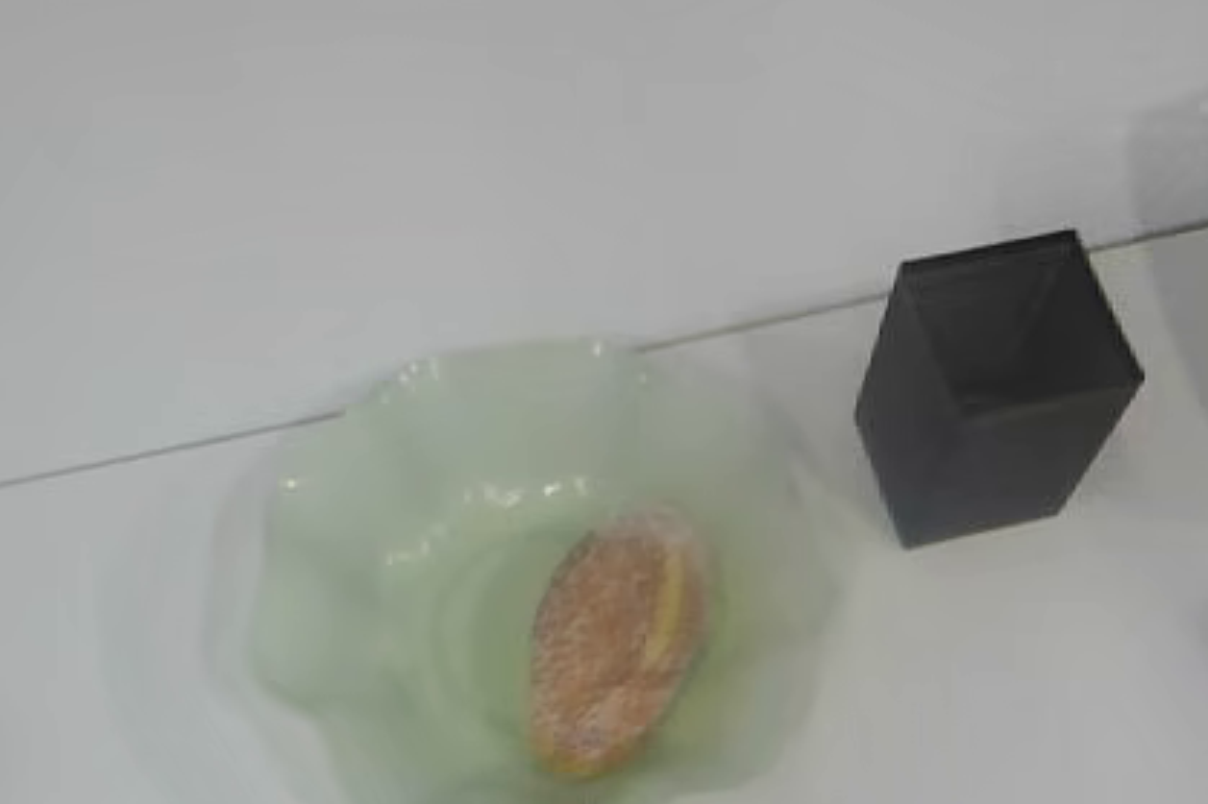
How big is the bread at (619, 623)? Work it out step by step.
True size ≈ 11.0 cm
Endpoints: (548, 768), (675, 513)
Size in pixels = √((675 - 548)² + (768 - 513)²) = 285 px
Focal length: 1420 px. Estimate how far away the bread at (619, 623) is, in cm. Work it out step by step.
Depth = focal length × true size / size in pixels = 1420 × 11.0 / 285 = 54.8 cm
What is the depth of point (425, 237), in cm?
66.5
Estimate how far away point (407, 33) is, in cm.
71.8
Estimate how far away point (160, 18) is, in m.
0.718
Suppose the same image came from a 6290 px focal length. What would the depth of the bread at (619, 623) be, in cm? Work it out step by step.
Depth = focal length × true size / size in pixels = 6290 × 11.0 / 285 = 242.8 cm
